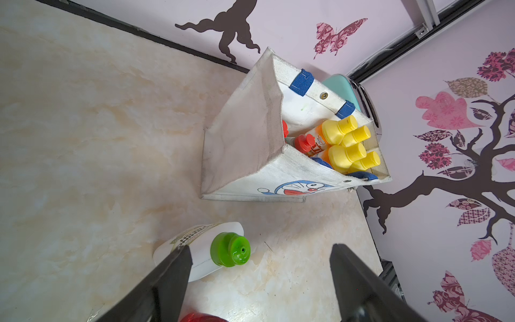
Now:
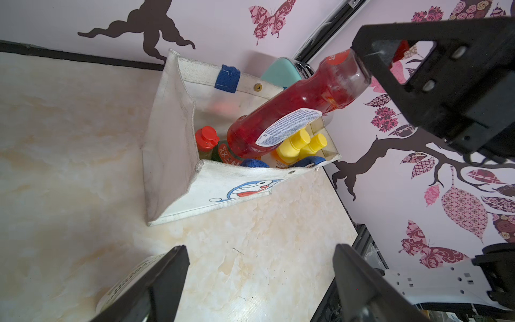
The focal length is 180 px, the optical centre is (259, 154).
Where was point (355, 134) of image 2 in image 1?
[397, 165]
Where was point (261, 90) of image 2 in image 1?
[325, 99]
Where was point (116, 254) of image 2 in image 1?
[173, 214]
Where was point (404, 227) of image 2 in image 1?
[440, 277]
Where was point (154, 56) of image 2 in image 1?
[225, 53]
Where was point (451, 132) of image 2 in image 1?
moved
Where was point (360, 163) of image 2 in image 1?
[398, 196]
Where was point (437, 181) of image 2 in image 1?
[490, 236]
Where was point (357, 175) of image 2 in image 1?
[392, 208]
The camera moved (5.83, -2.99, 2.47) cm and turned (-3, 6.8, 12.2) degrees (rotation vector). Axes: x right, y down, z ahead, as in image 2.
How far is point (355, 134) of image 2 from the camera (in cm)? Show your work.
Match in image 1: (397, 165)
Lens distortion: small
Without the rotation = (397, 165) rotated by (3, -6.8, -12.2) degrees = (364, 130)
Shift in x = 364 - 355 = 9 px, too small to triangulate
Estimated depth ≈ 76.9 cm
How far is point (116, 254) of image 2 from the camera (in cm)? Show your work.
Match in image 1: (173, 214)
Lens distortion: small, but non-square pixels can throw off triangulation
Estimated depth ≈ 28.6 cm
